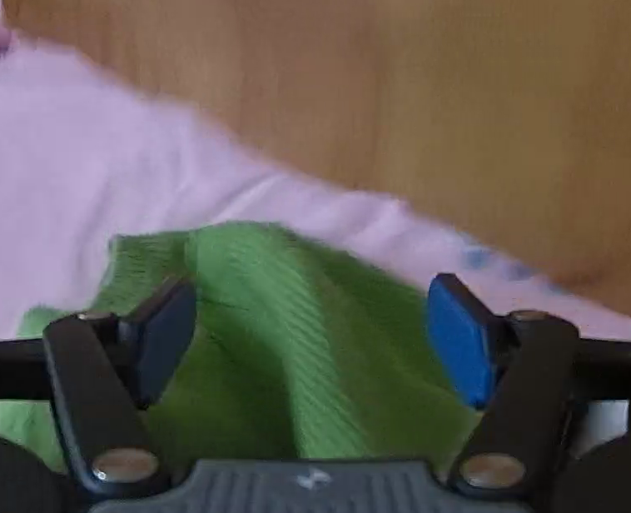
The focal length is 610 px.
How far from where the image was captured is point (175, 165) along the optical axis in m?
0.29

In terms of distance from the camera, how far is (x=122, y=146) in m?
0.30

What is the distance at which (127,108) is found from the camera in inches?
12.71

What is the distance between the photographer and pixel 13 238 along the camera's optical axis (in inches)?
10.71

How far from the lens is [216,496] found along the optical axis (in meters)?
0.06

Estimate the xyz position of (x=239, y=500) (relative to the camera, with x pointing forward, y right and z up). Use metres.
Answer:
(0.062, -0.008, -0.026)

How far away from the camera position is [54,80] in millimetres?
355

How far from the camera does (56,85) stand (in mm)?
351

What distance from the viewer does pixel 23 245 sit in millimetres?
269

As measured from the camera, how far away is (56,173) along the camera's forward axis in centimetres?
29.6
